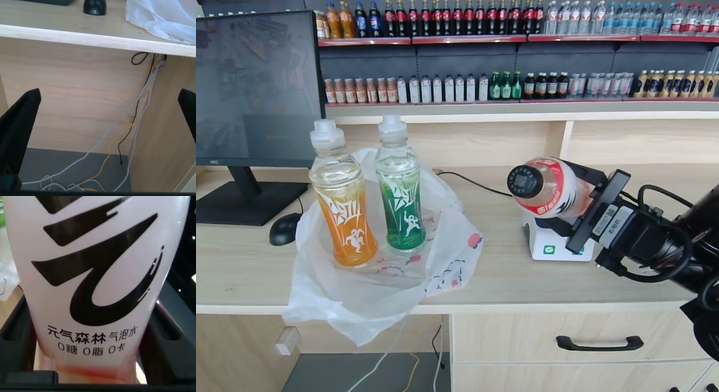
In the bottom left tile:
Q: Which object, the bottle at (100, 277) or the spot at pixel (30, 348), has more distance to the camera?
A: The spot at pixel (30, 348)
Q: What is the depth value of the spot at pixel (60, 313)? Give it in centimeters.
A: 6.8cm
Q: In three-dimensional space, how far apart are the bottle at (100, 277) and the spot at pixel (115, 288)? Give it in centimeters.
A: 0.7cm
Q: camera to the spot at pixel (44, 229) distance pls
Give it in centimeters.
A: 5.1cm
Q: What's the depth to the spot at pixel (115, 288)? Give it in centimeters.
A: 6.2cm
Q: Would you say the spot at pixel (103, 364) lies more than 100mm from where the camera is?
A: No
